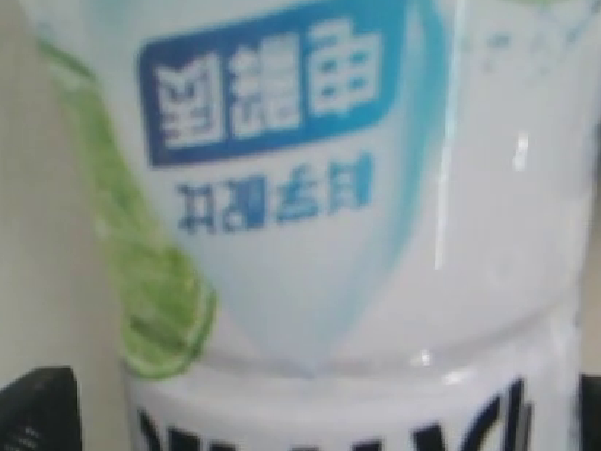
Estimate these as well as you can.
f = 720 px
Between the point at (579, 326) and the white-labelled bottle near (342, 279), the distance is 8.7 centimetres.
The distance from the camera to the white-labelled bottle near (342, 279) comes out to 6.1 centimetres.
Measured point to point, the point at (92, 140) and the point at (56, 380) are 5.7 centimetres apart.
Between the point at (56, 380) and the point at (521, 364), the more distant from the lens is the point at (56, 380).
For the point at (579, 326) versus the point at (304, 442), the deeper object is the point at (579, 326).
